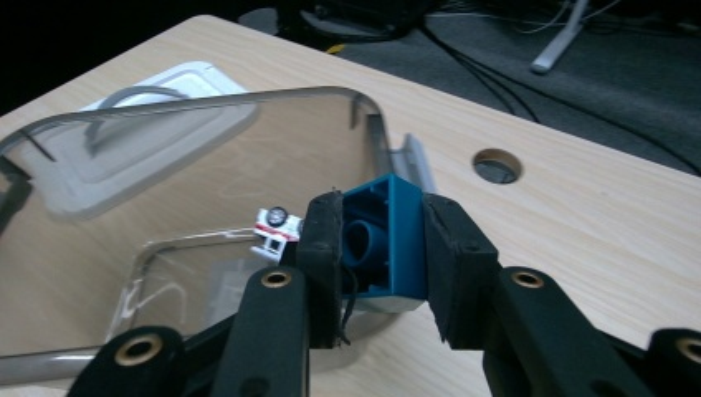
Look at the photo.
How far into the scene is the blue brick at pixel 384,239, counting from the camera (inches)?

3.8 inches.

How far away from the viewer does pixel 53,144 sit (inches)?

9.2 inches.

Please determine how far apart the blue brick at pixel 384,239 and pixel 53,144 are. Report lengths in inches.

9.8 inches.

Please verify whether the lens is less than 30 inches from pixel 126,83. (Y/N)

Y.

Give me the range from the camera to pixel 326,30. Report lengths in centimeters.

181.0 centimeters.

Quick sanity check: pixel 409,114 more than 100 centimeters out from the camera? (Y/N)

N.

